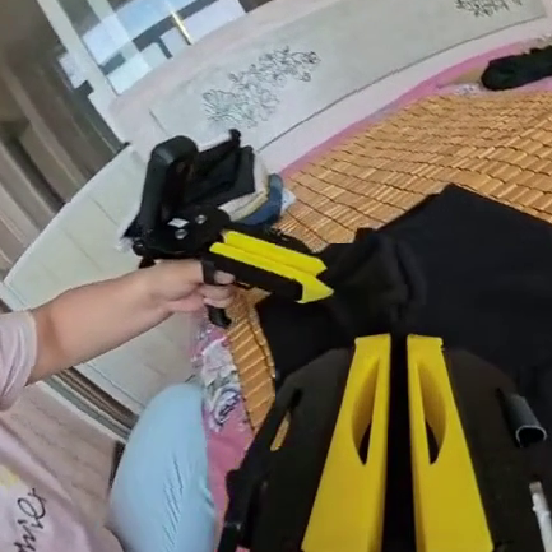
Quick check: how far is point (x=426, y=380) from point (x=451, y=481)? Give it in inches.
1.4
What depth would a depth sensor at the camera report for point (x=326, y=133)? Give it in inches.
47.7
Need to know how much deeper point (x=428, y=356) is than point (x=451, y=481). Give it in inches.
1.5
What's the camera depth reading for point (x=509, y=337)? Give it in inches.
9.0
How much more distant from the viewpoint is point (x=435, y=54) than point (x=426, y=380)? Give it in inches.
42.0
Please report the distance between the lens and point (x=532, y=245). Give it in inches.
11.1
